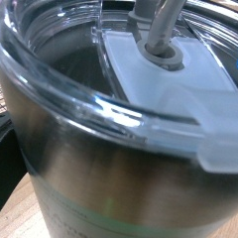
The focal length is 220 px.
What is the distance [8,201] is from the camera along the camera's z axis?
18.0cm

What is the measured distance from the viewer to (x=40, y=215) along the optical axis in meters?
0.17

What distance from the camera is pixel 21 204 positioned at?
17.9 centimetres

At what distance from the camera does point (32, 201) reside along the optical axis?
0.18 meters

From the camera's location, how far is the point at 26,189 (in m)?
0.19
